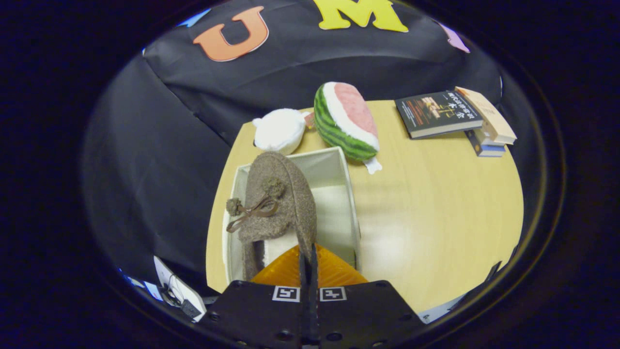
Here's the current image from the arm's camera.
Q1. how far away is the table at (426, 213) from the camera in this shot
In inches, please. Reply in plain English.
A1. The table at (426, 213) appears at a camera distance of 10.9 in.

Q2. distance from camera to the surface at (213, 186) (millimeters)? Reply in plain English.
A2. Looking through the camera, the surface at (213, 186) is about 806 mm away.

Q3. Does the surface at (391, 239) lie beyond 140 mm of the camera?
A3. yes

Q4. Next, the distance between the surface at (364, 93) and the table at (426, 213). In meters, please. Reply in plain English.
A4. A string stretched from the surface at (364, 93) to the table at (426, 213) would measure 0.581 m.

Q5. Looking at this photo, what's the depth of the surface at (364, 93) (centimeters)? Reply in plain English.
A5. The z-distance from the camera to the surface at (364, 93) is 55.6 cm.

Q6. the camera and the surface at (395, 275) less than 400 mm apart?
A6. yes

